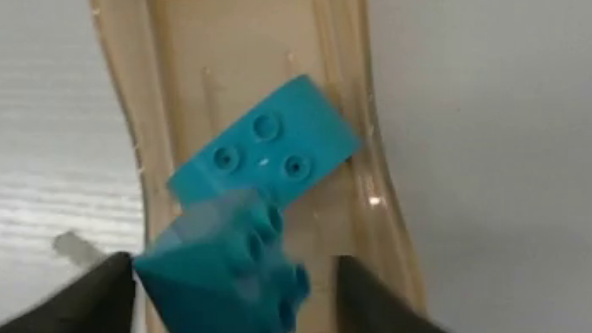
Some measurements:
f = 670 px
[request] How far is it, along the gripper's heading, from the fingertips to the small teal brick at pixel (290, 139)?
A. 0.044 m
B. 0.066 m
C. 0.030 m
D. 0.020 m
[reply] B. 0.066 m
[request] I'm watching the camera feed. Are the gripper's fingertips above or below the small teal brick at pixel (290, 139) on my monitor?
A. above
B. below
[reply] B. below
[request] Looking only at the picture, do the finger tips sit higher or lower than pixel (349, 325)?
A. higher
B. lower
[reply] A. higher
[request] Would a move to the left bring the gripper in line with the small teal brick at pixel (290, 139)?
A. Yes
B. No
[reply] B. No
